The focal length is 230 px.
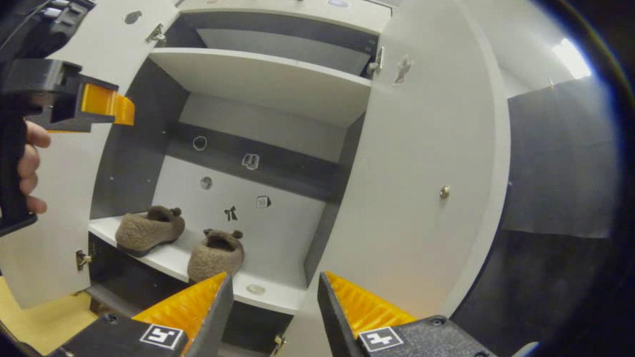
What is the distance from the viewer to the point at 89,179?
264 mm

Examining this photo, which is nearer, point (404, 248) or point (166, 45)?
point (404, 248)

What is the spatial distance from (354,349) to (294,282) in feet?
1.448

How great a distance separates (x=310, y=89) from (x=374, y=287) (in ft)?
1.340

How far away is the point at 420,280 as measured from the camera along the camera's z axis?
4.78 inches

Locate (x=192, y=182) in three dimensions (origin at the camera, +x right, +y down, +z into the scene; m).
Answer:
(-0.363, 0.012, 0.589)

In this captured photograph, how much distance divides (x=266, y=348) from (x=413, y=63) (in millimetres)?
637

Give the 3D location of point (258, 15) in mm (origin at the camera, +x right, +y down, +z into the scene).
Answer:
(-108, -422, 377)

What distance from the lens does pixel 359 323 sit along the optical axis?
0.276 ft

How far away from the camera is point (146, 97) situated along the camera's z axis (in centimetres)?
39.8

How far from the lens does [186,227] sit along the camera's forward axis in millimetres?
561

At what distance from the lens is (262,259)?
558 millimetres

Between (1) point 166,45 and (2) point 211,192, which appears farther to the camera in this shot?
(2) point 211,192

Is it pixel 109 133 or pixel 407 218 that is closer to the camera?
pixel 407 218

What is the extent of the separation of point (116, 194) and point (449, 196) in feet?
1.980

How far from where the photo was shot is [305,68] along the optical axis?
13.65 inches

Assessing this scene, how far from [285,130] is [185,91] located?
356 mm

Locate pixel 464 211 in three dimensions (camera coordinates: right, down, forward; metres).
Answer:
(0.085, 0.020, 0.109)

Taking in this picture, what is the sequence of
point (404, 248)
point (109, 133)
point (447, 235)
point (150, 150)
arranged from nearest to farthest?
point (447, 235) < point (404, 248) < point (109, 133) < point (150, 150)

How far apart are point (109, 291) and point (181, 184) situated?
0.417 metres

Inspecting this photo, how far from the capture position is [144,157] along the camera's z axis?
474 mm

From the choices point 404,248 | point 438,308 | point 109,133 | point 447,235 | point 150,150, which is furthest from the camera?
point 150,150

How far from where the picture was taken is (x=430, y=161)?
6.28 inches
